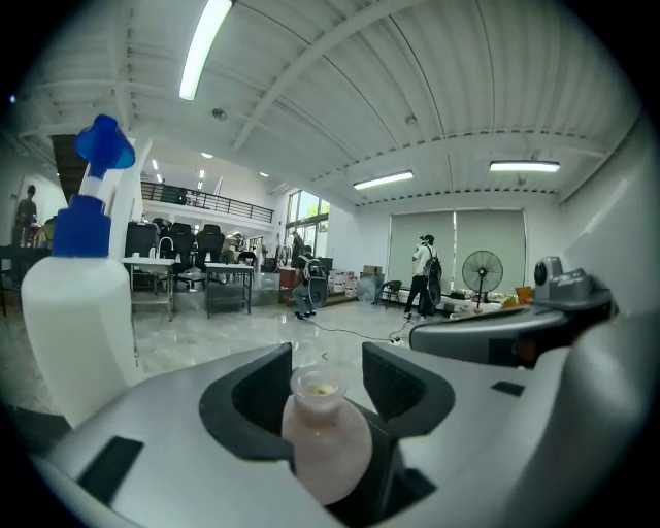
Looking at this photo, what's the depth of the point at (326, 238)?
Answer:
7.00 meters
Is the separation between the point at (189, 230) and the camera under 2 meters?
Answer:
no
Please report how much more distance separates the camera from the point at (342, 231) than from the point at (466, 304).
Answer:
3.19 meters
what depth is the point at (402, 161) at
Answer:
2.91 meters
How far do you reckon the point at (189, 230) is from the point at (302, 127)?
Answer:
3.01 meters
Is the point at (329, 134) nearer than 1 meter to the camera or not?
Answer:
no
